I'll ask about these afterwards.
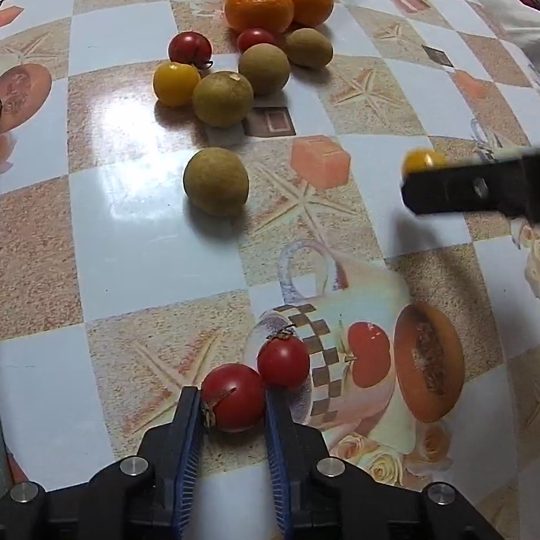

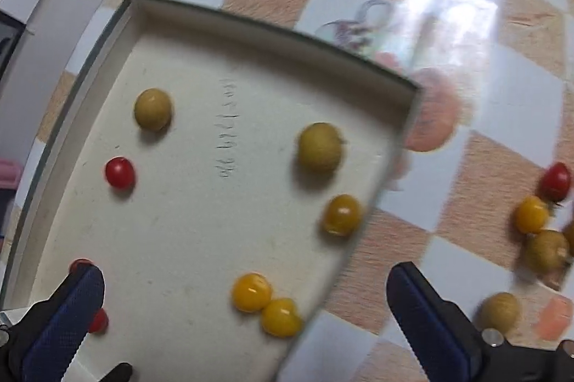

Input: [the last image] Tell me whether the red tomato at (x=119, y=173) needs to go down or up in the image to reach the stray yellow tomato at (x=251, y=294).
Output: down
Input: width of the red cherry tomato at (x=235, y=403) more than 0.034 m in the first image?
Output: No
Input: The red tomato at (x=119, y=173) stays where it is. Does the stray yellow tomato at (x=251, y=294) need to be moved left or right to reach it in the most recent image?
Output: left
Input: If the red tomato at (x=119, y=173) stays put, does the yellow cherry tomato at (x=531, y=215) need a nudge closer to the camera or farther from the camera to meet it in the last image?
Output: farther
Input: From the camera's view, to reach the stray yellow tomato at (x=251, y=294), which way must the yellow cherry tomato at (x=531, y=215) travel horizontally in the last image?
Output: left
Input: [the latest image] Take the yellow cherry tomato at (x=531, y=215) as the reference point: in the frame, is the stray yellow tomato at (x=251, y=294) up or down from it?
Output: down
